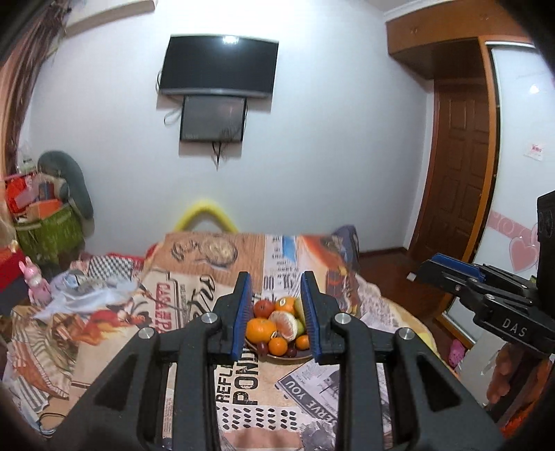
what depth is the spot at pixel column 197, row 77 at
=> Looks like 0.994 m.
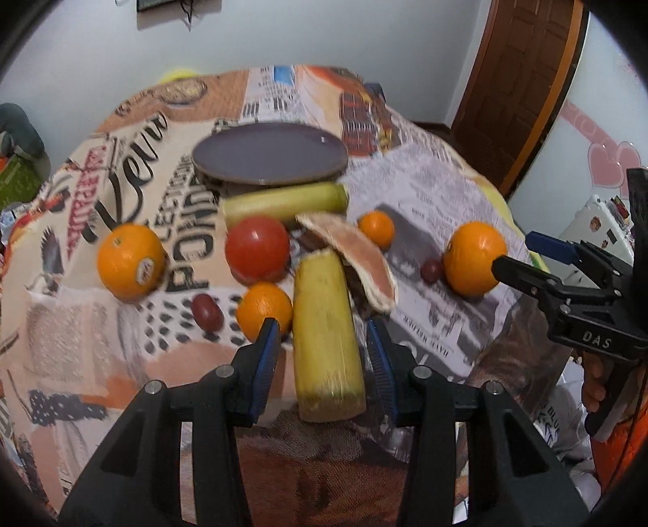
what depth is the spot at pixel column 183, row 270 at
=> Looks like 0.180 m.
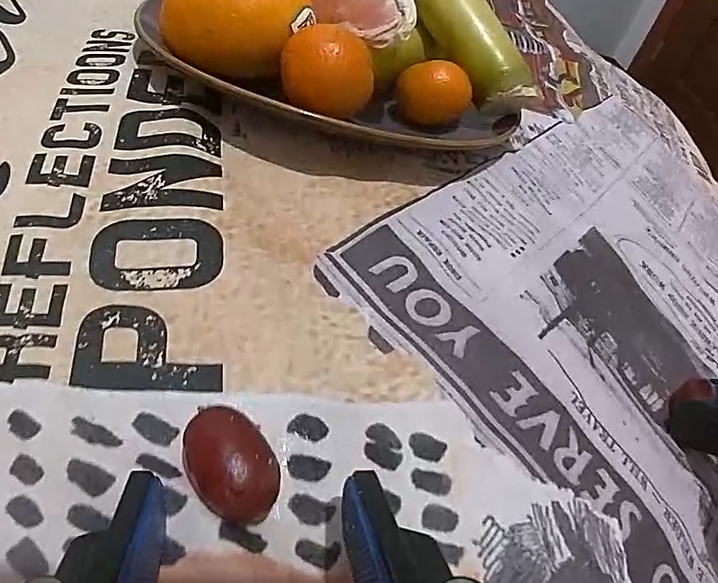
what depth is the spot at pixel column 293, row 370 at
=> Looks like 0.151 m.
